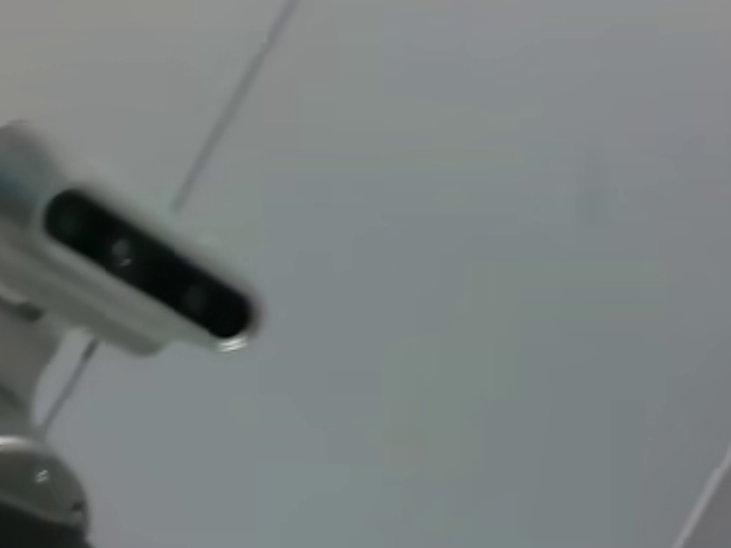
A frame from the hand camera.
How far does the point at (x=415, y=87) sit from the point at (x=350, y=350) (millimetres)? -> Approx. 168 millimetres
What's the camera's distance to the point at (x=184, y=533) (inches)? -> Approx. 32.1 inches
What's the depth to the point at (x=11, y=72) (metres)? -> Approx. 0.750 metres
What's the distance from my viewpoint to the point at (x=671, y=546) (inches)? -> Approx. 35.7 inches
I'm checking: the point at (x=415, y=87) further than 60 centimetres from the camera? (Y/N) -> Y
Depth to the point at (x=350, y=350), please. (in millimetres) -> Approx. 826 millimetres
